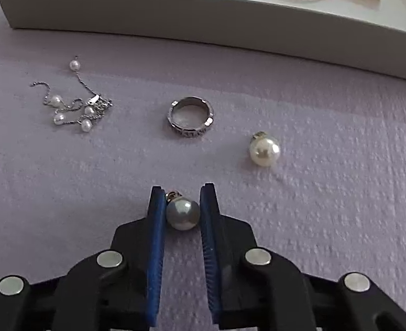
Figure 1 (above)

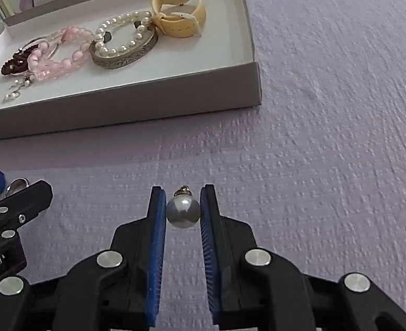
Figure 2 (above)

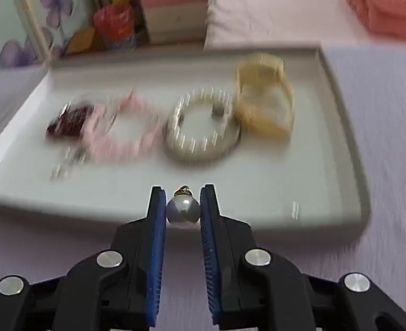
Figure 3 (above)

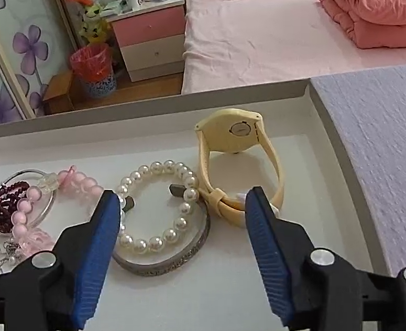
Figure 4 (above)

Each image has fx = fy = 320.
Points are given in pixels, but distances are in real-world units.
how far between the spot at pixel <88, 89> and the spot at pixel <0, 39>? about 638 mm
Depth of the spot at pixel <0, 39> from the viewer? about 1282 mm
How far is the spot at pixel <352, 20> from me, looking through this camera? about 985 mm
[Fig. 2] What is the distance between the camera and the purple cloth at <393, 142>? about 168 mm
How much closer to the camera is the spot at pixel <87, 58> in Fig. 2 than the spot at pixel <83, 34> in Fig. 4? 1567 mm
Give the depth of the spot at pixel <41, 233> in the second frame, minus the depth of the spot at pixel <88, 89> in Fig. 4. -1637 mm
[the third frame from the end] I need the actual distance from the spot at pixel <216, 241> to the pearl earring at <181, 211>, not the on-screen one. about 36 mm
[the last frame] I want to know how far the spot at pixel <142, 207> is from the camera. about 216 mm
